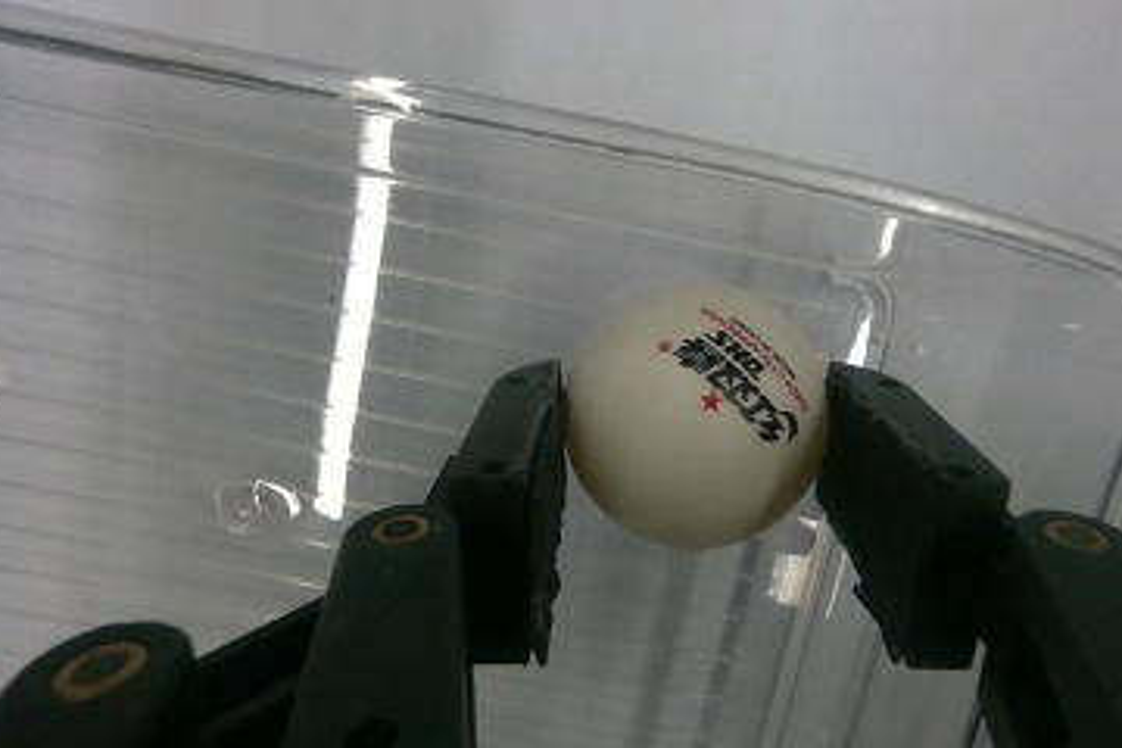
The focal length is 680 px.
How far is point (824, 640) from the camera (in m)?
0.169
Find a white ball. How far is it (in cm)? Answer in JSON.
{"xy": [696, 419], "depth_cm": 8.1}
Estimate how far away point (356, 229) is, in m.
0.149
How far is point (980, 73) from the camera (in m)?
0.143
